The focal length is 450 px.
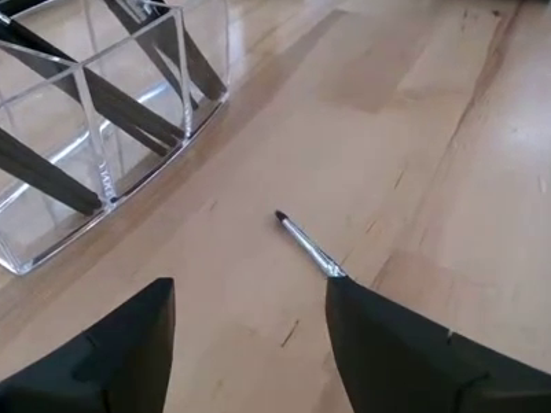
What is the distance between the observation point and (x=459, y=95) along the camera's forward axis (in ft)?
1.037

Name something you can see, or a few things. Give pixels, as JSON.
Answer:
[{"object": "clear organiser tray", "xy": [90, 136]}]

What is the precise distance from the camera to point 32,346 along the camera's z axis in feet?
0.533

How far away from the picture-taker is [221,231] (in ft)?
0.703

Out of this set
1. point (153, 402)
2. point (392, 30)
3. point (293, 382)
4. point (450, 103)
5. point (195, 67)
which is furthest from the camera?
point (392, 30)

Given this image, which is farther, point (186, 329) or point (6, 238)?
point (6, 238)

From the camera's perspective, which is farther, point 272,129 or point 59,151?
point 272,129

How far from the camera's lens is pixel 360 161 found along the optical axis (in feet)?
0.850

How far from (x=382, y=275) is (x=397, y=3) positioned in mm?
324

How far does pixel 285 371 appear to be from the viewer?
6.50 inches

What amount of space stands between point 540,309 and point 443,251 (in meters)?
0.043

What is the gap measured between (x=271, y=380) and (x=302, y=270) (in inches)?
2.11

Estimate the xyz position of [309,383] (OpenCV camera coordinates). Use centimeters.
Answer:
(1.2, 6.5, 16.3)

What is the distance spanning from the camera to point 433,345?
0.073 meters

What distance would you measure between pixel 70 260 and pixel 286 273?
9.9 cm

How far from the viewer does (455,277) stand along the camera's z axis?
0.665ft

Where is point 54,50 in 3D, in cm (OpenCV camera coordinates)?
(-10.4, -7.4, 20.0)

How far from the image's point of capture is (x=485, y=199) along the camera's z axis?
0.241 meters
